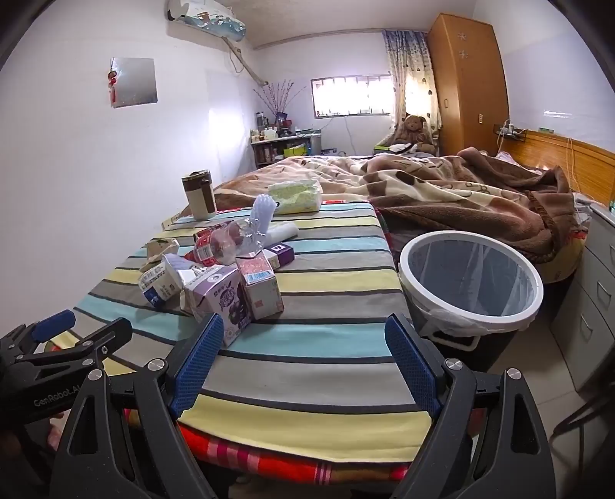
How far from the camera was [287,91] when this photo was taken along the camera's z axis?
2.41 m

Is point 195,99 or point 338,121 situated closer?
point 195,99

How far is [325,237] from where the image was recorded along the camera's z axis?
0.42 meters

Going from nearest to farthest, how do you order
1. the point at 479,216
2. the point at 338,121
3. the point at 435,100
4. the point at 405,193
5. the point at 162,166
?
the point at 479,216 < the point at 405,193 < the point at 162,166 < the point at 435,100 < the point at 338,121

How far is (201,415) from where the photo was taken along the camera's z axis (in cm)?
15.3

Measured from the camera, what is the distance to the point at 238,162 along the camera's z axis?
2263mm

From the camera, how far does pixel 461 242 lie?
36.5 centimetres

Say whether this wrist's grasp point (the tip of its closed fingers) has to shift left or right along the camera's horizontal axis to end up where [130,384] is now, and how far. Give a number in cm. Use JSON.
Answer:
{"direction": "left", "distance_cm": 6.1}

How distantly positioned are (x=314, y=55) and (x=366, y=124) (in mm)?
1112

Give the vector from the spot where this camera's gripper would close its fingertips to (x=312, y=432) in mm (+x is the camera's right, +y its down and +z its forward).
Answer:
(7, 97, 12)

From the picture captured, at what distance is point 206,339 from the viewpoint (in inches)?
3.50

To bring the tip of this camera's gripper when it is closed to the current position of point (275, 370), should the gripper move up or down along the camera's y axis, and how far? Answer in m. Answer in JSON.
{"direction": "down", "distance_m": 0.070}

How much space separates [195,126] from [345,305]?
1.96 metres

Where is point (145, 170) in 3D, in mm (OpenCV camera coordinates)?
(-1012, -546, 1226)

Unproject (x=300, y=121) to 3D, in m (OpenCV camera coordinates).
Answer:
(-0.022, -1.636, 2.577)

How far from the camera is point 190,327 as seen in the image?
25.6cm

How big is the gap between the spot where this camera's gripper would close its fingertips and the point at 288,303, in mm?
155

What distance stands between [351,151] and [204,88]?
1796 mm

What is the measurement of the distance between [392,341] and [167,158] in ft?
5.84

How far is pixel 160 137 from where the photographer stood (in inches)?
50.44

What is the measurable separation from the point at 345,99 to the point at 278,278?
2.79 m

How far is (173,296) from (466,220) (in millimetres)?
694

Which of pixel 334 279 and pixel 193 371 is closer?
pixel 193 371

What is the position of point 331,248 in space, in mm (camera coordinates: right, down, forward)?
(50, -10, 389)

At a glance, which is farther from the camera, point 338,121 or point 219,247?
point 338,121

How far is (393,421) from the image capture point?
0.14 metres

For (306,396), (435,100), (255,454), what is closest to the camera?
(255,454)
